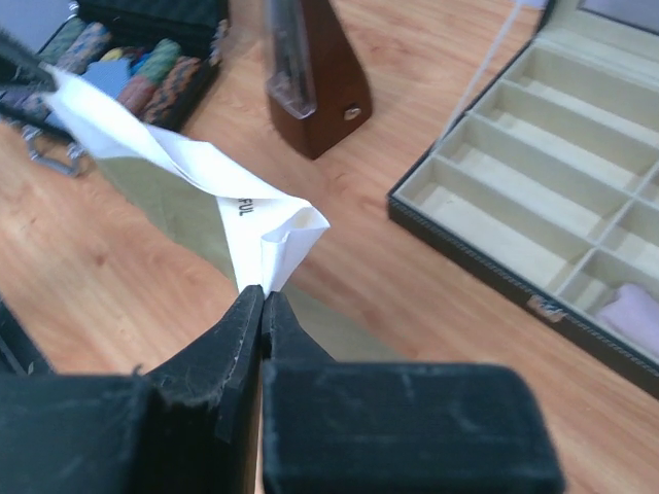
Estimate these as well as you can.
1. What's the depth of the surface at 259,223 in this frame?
18.9 centimetres
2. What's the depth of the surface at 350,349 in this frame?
42.7 centimetres
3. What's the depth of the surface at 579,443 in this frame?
37.6 centimetres
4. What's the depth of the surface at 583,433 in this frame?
37.8 centimetres
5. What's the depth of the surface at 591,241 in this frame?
39.4 centimetres
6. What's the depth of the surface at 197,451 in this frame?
5.1 centimetres
